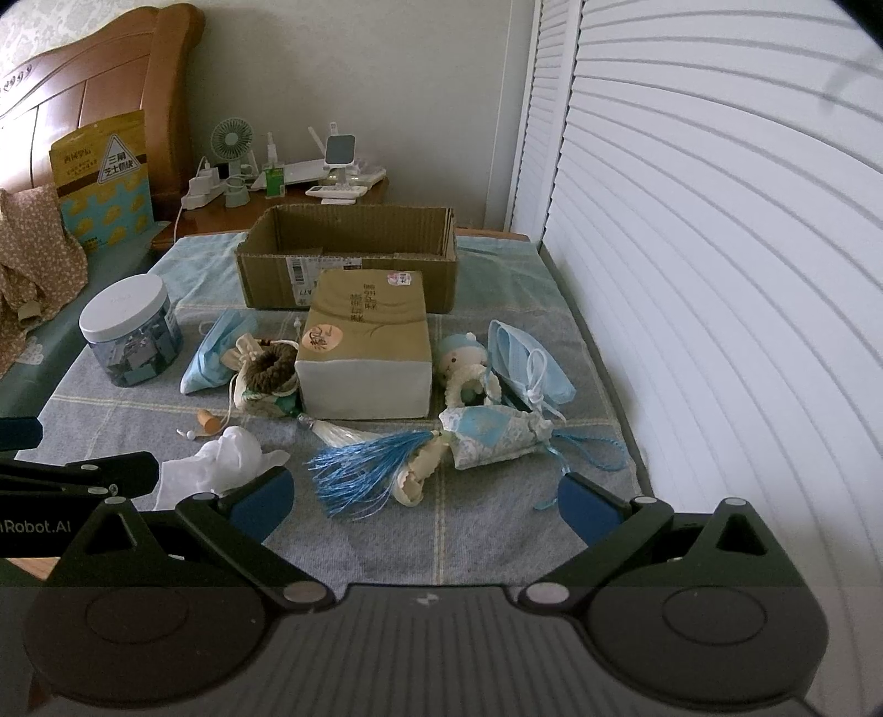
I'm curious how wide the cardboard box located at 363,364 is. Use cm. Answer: 9.2 cm.
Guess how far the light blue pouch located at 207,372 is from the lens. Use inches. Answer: 12.0 in.
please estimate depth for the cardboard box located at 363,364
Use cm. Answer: 27.7 cm.
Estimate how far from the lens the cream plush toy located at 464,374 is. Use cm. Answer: 29.9 cm.
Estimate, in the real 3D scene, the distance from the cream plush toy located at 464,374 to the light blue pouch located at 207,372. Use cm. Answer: 20.8 cm.
